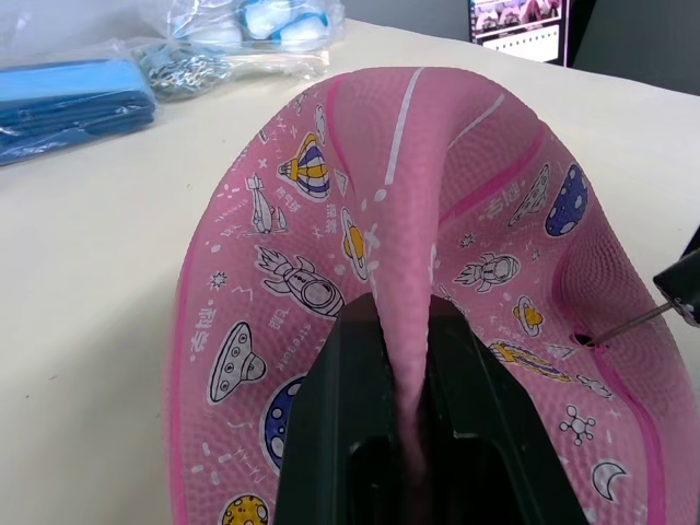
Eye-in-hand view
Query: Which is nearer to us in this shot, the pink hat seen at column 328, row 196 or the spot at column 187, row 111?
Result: The pink hat seen at column 328, row 196, I think.
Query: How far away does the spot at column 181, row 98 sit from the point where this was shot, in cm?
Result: Approximately 47 centimeters.
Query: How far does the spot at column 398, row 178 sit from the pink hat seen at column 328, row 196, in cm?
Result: Straight line: 5 centimeters.
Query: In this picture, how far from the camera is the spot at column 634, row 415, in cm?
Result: It's about 11 centimeters away.
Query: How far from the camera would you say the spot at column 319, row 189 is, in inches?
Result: Looks like 5 inches.
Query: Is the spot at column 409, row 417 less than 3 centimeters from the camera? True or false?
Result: false
